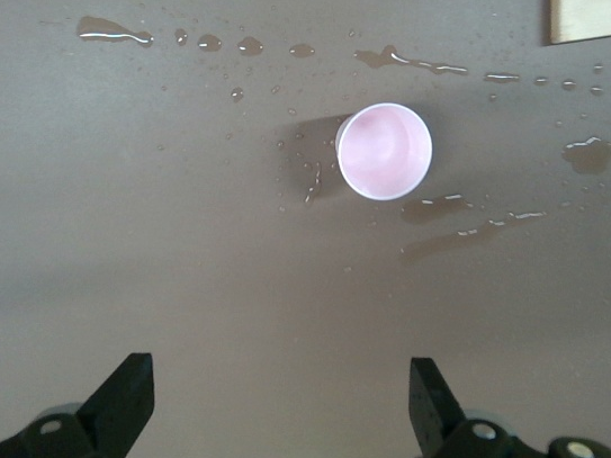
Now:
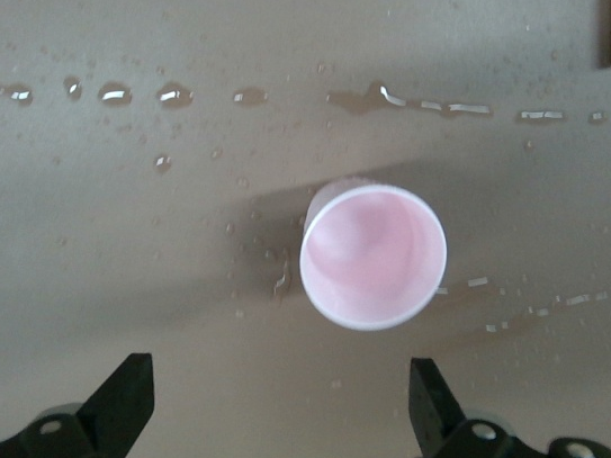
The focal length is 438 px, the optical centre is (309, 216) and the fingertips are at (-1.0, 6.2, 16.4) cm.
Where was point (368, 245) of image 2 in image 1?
[378, 153]
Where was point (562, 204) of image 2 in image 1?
[515, 142]
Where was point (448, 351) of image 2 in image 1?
[429, 249]
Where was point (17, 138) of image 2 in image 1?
[138, 71]
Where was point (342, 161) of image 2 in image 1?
[362, 100]
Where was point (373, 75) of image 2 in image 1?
[387, 41]
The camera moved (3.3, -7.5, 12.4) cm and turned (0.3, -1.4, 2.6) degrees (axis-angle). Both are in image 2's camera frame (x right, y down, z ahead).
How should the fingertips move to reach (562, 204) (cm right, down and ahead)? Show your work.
Match in image 1: (515, 142)
Lens distortion: small
With the camera's turn undone = (515, 142) rotated by (-0.3, 1.4, -2.6) degrees = (524, 134)
Shift in y = 134 − 204 = -70 px
Pixels from centre = 134 − 216 = -82 px
Depth = (focal length × move down − pixels from centre × move ahead) ÷ shift = (438 × (-7.5) − (-82) × 12.4) ÷ (-70) = (-3285 − (-1016.8)) ÷ (-70) = -2268.2 ÷ (-70) = 32.4 cm
Right of the camera = (x − centre x) × depth ÷ focal length = (562 − 309) × 32.4 ÷ 438 = 18.7 cm
Down from the camera = (y − centre y) × depth ÷ focal length = (204 − 216) × 32.4 ÷ 438 = -0.9 cm
Offset = (right, down, depth) − fingertips = (18.7, -0.9, 32.4) − (-1.0, 6.2, 16.4) = (19.7, -7.1, 16.0) cm
If I closed now, would that point be between the fingertips? no
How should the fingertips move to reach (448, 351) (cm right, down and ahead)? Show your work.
Match in image 1: (429, 249)
Lens distortion: small
With the camera's turn undone = (429, 249) rotated by (-0.3, 1.4, -2.6) degrees = (442, 246)
Shift in y = 246 − 351 = -105 px
Pixels from centre = 246 − 216 = 30 px
Depth = (focal length × move down − pixels from centre × move ahead) ÷ shift = (438 × (-7.5) − 30 × 12.4) ÷ (-105) = (-3285 − 372) ÷ (-105) = -3657 ÷ (-105) = 34.8 cm
Right of the camera = (x − centre x) × depth ÷ focal length = (448 − 309) × 34.8 ÷ 438 = 11.0 cm
Down from the camera = (y − centre y) × depth ÷ focal length = (351 − 216) × 34.8 ÷ 438 = 10.7 cm
Offset = (right, down, depth) − fingertips = (11.0, 10.7, 34.8) − (-1.0, 6.2, 16.4) = (12.0, 4.5, 18.4) cm
If I closed now, would that point be between the fingertips? no
